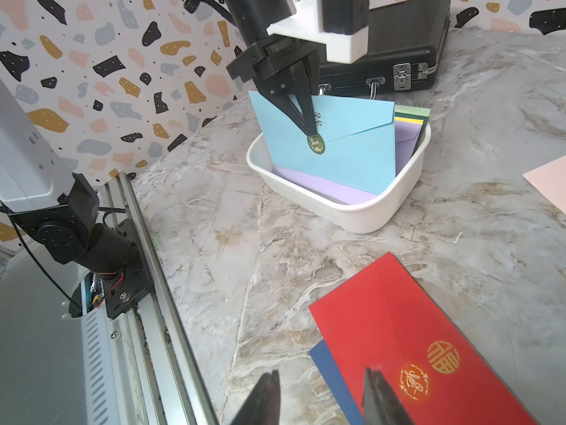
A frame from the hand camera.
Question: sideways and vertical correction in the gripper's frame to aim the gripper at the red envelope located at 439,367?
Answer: 0.101 m right, 0.111 m down

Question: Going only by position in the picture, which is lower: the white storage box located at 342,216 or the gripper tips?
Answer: The gripper tips

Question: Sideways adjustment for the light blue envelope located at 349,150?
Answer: 0.031 m right

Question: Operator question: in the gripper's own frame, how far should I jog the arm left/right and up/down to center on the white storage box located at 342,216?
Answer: 0.021 m right, 0.029 m down

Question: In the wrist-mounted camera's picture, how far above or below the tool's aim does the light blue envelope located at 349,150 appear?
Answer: 0.030 m up

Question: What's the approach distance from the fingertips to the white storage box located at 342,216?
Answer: 0.212 m

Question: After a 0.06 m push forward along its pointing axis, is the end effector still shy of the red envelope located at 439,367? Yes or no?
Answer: Yes

